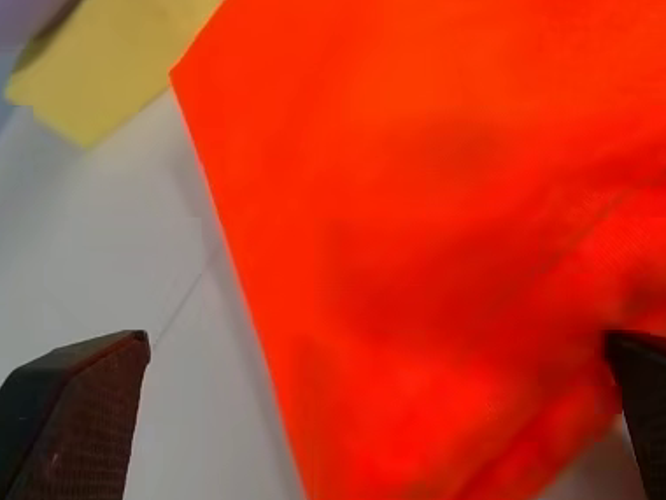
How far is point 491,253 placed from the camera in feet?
0.348

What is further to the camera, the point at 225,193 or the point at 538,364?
the point at 225,193

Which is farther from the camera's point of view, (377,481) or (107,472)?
(377,481)

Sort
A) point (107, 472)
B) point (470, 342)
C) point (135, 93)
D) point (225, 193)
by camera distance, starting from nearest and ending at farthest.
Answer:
point (107, 472) → point (470, 342) → point (225, 193) → point (135, 93)

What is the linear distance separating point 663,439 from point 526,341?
0.072 feet

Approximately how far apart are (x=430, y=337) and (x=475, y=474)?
2.2cm

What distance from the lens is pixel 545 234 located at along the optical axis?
0.096m

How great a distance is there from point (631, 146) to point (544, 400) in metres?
0.036

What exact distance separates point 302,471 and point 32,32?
0.256m

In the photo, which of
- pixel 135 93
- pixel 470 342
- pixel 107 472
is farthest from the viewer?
pixel 135 93

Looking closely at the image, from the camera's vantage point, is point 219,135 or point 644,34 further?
point 219,135

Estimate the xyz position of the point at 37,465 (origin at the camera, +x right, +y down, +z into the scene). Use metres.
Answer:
(-0.028, 0.020, 0.063)

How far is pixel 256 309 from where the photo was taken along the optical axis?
0.162 meters

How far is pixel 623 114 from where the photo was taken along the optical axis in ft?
0.330

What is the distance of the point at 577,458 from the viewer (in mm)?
100

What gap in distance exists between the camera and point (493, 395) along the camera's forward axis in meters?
0.102

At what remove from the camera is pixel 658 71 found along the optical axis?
0.100 metres

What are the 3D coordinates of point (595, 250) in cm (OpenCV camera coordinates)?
(3.5, 0.0, 9.3)

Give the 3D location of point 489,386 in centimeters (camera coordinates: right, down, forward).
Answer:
(2.3, 2.0, 10.3)

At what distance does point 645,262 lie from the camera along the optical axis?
92mm

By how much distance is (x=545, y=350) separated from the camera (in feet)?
0.317

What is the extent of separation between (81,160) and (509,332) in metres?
0.298
